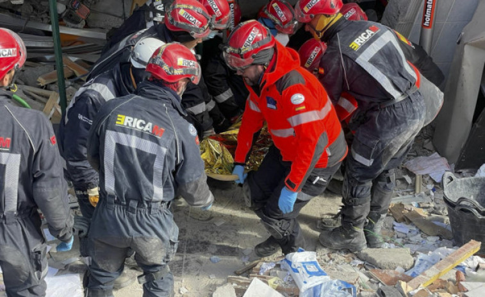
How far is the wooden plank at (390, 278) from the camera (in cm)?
453.1
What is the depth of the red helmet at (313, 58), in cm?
520.3
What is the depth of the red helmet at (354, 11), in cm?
566.8
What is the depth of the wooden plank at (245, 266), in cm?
473.8
